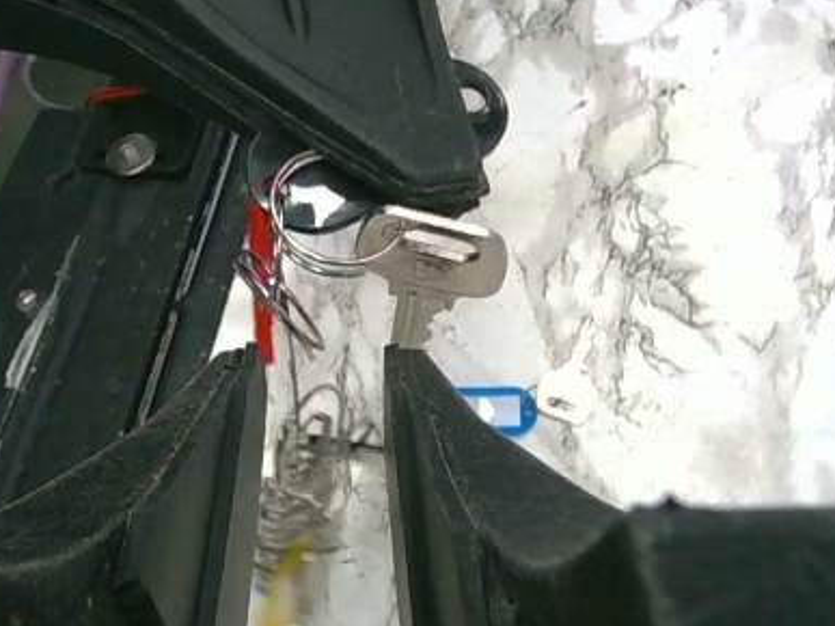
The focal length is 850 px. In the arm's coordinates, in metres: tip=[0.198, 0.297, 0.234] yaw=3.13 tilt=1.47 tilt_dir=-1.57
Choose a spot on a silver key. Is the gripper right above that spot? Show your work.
Silver key: at (441, 262)
Spot straight below the gripper: (415, 621)
Gap right in the image ≈ 0.023 m
Gap up in the image ≈ 0.007 m
Image right, in the arm's axes = (cos(yaw), sin(yaw)) = (cos(3.13), sin(3.13)) = (-1.000, 0.012)
Image up, in the arm's axes = (-sin(yaw), cos(yaw)) = (-0.012, -1.000)
Move = gap right × image right + gap up × image up = 0.023 × (-1.000, 0.012) + 0.007 × (-0.012, -1.000) = (-0.023, -0.007) m
Goal = tip + move = (0.198, 0.297) + (-0.023, -0.007) = (0.175, 0.290) m
Length of the move = √((-0.023)² + (-0.007)²) = 0.024 m
Lined up (within 0.02 m)? 0.024 ≥ 0.02, so no
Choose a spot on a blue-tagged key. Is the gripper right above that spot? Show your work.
Blue-tagged key: at (508, 409)
Spot straight below the gripper: (415, 621)
Gap right in the image ≈ 0.045 m
Gap up in the image ≈ 0.085 m
Image right, in the arm's axes = (cos(yaw), sin(yaw)) = (cos(3.13), sin(3.13)) = (-1.000, 0.012)
Image up, in the arm's axes = (-sin(yaw), cos(yaw)) = (-0.012, -1.000)
Move = gap right × image right + gap up × image up = 0.045 × (-1.000, 0.012) + 0.085 × (-0.012, -1.000) = (-0.046, -0.084) m
Goal = tip + move = (0.198, 0.297) + (-0.046, -0.084) = (0.152, 0.213) m
Length of the move = √((-0.046)² + (-0.084)²) = 0.096 m
Lined up (within 0.02 m)? 0.096 ≥ 0.02, so no
